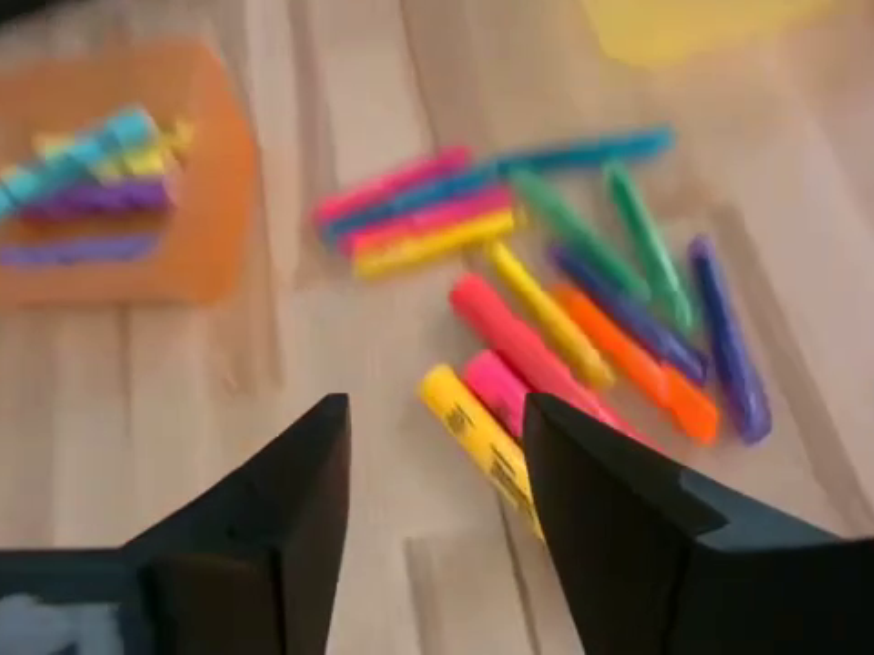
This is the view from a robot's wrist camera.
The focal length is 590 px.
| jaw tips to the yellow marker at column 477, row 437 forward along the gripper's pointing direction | 11 centimetres. |
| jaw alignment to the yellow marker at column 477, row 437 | 2 centimetres right, then 7 centimetres down. |
